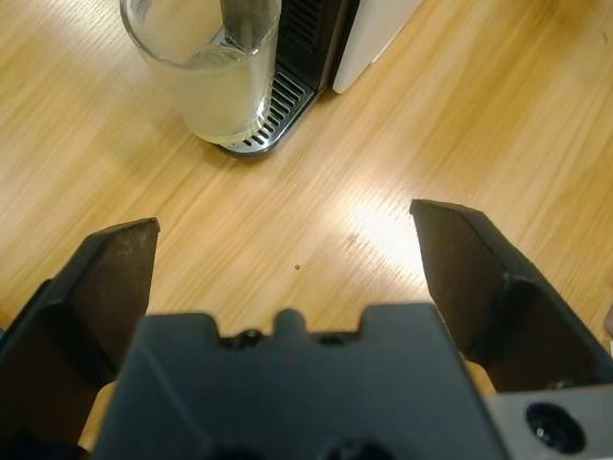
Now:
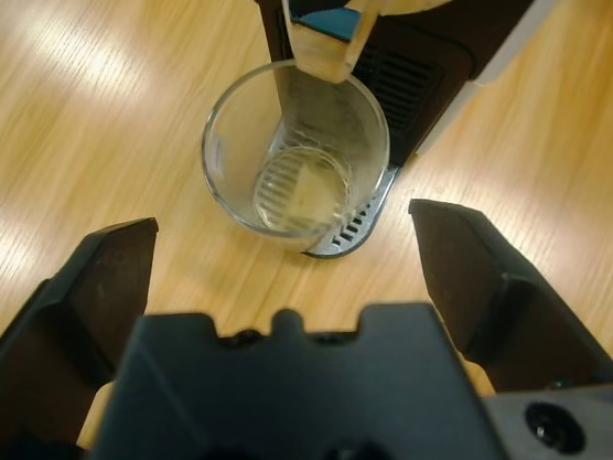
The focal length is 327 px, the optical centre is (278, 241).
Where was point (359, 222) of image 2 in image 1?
[271, 129]
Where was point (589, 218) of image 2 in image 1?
[460, 178]
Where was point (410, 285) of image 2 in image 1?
[306, 201]
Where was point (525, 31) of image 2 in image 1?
out of view
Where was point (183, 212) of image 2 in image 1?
[117, 94]
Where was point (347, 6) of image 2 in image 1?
out of view
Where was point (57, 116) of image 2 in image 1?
out of view
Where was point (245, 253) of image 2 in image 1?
[168, 143]
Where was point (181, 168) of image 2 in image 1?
[124, 54]
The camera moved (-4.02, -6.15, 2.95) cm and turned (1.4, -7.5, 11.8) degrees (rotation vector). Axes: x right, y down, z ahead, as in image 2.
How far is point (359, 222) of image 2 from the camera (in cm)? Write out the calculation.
In image 1: (271, 129)
Lens distortion: small
With the camera's turn undone = (271, 129) rotated by (-1.4, 7.5, -11.8) degrees = (292, 137)
Parallax in y = 137 - 222 = -85 px
Pixels from centre = 137 - 241 = -104 px
Depth = (focal length * move down - pixels from centre * move ahead) / parallax = (327 * (-6.15) - (-104) * 2.95) / (-85) = (-2011.05 - (-306.8)) / (-85) = -1704.25 / (-85) = 20.1 cm
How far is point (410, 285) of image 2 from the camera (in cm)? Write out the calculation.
In image 1: (306, 201)
Lens distortion: small
With the camera's turn undone = (306, 201) rotated by (-1.4, 7.5, -11.8) degrees = (341, 199)
Parallax in y = 199 - 285 = -86 px
Pixels from centre = 199 - 241 = -42 px
Depth = (focal length * move down - pixels from centre * move ahead) / parallax = (327 * (-6.15) - (-42) * 2.95) / (-86) = (-2011.05 - (-123.9)) / (-86) = -1887.15 / (-86) = 21.9 cm
